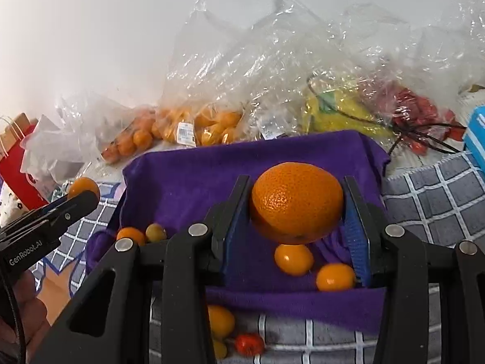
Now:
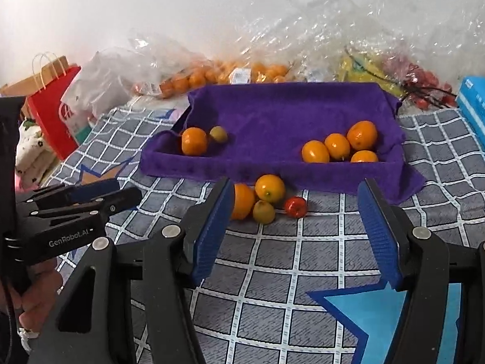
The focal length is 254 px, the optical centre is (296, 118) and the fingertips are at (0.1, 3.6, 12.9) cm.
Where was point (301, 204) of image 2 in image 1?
[255, 343]
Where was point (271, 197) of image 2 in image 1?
[219, 334]
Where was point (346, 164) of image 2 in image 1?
[308, 294]
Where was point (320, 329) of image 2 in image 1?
out of view
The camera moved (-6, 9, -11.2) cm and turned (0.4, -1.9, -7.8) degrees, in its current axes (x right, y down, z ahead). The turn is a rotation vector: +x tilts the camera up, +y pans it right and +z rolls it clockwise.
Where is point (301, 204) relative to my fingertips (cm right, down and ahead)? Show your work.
Same point in image 1: (255, 343)
Lens distortion: too large to triangulate
Depth by eye ≈ 25.5 cm
Right of the camera ≈ 0.5 cm
Down from the camera ≈ 9.0 cm
Offset = (right, down, depth) - fingertips = (0.5, 9.0, 25.5) - (0.1, 3.6, 12.9) = (0.4, 5.4, 12.6) cm
Between the fingers? no
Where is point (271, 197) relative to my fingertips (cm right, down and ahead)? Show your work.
Same point in image 1: (219, 334)
Lens distortion: too large to triangulate
Depth by eye ≈ 26.2 cm
Right of the camera ≈ -2.6 cm
Down from the camera ≈ 8.5 cm
Offset = (right, down, depth) - fingertips = (-2.6, 8.5, 26.2) - (0.1, 3.6, 12.9) = (-2.7, 4.9, 13.3) cm
Between the fingers? no
